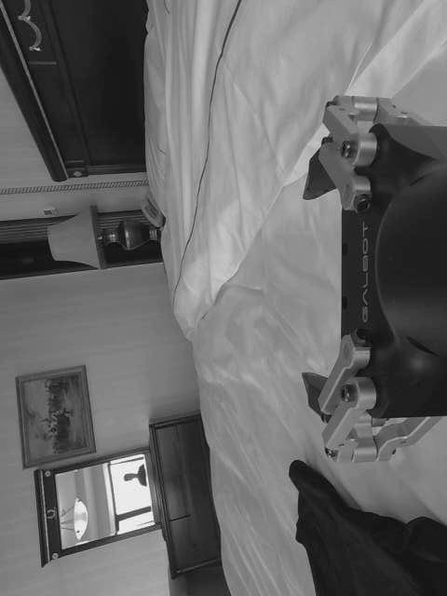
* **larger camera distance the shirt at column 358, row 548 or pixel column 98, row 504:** pixel column 98, row 504
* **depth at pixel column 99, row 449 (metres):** 3.34
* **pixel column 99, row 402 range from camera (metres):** 3.44
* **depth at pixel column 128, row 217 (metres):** 2.59
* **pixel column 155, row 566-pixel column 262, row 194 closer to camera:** pixel column 262, row 194
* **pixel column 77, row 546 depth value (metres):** 3.09
